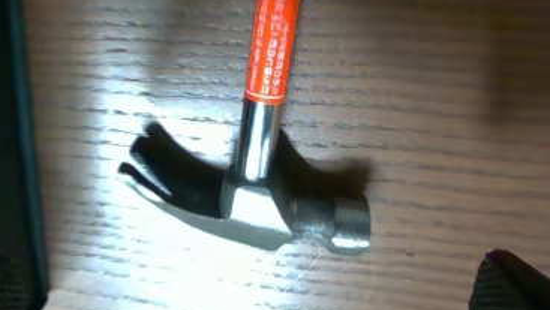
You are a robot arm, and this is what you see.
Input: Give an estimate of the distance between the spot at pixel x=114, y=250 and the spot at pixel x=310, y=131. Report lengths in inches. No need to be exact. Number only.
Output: 3
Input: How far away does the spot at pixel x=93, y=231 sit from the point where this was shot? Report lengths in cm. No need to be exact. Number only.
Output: 15
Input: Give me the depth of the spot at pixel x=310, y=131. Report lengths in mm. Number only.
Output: 133
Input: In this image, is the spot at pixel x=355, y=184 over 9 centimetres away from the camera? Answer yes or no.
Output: Yes
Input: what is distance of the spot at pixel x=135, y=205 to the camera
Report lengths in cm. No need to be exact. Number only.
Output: 15
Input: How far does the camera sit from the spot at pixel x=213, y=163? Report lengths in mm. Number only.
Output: 138
